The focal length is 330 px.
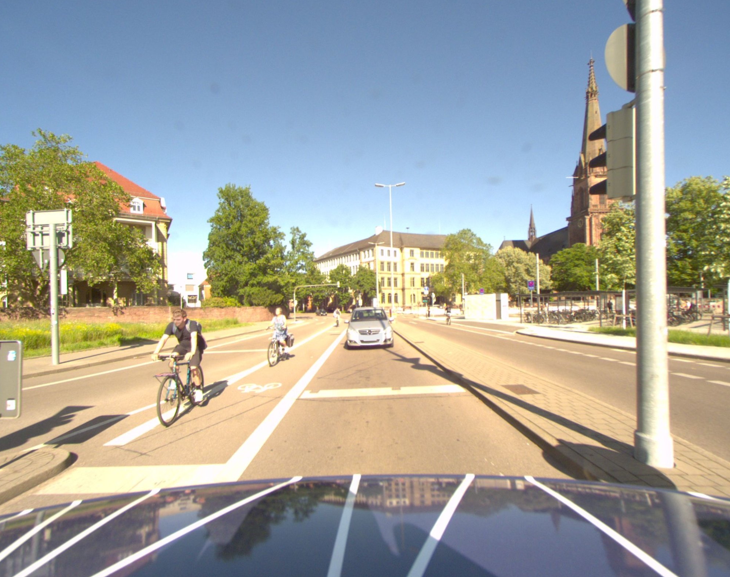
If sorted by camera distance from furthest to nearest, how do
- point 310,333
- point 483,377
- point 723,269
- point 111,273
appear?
point 111,273, point 310,333, point 723,269, point 483,377

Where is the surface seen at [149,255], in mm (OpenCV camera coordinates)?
(-25206, -3745, 38838)

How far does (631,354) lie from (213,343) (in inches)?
765

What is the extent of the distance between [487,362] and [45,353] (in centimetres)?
1654

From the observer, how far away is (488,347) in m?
12.7

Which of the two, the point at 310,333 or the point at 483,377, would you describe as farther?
the point at 310,333

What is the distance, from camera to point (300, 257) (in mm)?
52903

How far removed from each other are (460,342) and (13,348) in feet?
59.3

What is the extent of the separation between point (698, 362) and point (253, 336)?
21882 millimetres

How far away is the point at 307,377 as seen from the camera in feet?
26.9

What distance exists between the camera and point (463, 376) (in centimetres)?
715

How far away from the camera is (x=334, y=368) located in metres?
9.29

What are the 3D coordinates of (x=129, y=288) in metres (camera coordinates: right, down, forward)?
(-32.95, 0.07, 45.95)

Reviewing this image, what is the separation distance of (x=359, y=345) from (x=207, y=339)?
1288 cm

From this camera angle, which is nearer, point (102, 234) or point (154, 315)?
point (102, 234)

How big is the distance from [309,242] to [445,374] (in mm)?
51005

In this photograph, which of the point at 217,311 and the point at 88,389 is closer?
the point at 88,389

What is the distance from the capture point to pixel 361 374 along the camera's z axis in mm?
8412

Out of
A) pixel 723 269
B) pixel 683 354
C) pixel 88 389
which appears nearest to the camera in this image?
pixel 88 389

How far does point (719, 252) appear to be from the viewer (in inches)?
495

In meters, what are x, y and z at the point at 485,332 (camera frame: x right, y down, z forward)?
(7.32, 2.73, 20.40)

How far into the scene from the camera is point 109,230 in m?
33.6

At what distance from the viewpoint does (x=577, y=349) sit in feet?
40.2
